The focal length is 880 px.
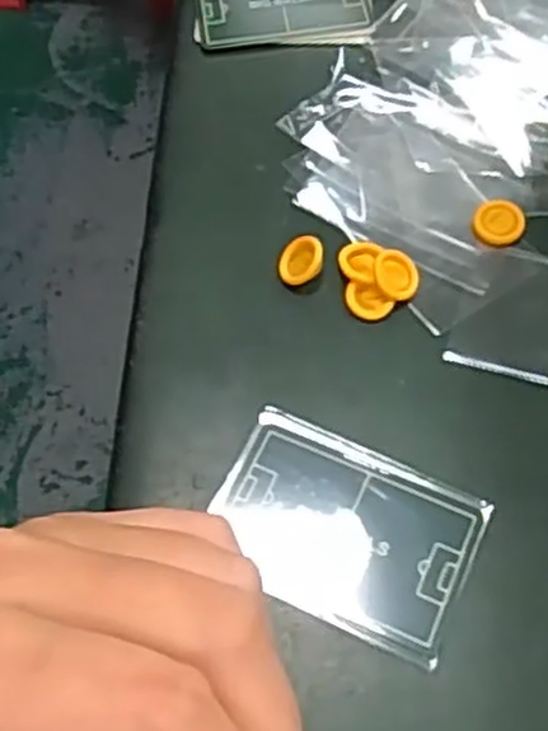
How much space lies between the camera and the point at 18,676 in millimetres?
146

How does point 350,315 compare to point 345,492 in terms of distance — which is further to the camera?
point 350,315

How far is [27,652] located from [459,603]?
0.581ft

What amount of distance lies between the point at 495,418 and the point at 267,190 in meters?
0.14

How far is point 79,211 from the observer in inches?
51.51

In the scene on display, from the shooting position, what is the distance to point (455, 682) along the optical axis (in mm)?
283

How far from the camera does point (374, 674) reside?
28.3 centimetres

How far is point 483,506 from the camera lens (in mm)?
305

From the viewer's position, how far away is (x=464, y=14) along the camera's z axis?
41.3 centimetres

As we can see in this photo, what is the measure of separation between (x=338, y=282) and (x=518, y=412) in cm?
8.6

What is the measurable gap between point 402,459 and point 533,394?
0.186 ft

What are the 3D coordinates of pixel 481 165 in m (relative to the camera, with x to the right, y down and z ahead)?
(0.089, -0.085, 0.374)

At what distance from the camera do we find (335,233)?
362mm

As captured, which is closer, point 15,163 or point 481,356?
point 481,356

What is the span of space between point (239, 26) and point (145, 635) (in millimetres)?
345

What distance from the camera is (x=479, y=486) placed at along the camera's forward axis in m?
0.31

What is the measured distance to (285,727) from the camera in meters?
0.16

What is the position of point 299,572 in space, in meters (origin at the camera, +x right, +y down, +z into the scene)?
(0.009, 0.069, 0.297)

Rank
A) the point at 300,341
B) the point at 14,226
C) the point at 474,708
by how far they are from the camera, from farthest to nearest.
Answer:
the point at 14,226
the point at 300,341
the point at 474,708

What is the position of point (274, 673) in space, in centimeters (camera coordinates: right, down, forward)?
(0.0, 5.6, 16.3)

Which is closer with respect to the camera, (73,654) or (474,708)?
(73,654)

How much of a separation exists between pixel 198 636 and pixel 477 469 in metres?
0.18

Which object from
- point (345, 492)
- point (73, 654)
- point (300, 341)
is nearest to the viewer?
point (73, 654)
